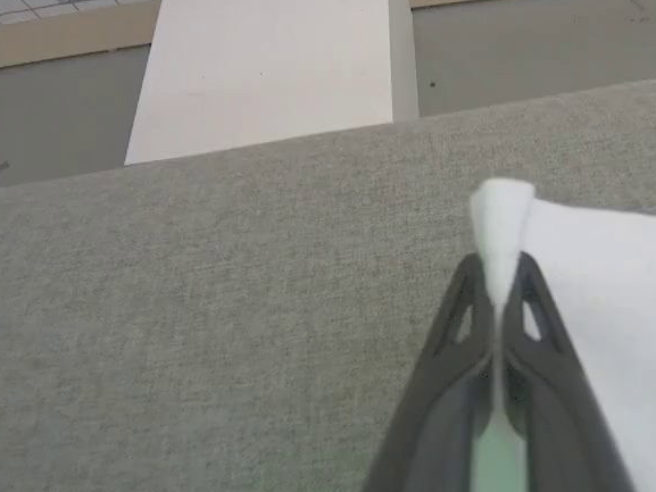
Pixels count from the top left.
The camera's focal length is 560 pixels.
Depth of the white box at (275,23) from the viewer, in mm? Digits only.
531
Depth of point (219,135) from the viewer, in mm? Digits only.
491
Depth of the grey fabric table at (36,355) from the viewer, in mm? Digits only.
175
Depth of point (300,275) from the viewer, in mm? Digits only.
161
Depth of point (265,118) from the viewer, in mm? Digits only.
485
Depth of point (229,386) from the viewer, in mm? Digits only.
150
